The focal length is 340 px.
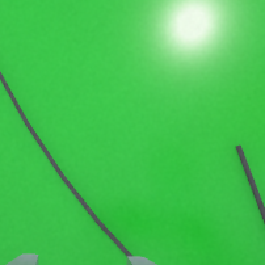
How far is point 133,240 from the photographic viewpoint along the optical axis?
0.238 meters

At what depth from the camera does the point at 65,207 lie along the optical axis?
0.245 meters

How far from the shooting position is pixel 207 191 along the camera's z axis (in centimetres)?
23.7

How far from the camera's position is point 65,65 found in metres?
0.255

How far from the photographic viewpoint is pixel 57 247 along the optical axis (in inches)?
9.55

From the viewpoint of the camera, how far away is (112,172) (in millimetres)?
244

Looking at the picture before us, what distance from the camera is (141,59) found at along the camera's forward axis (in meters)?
0.250

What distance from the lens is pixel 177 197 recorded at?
238mm
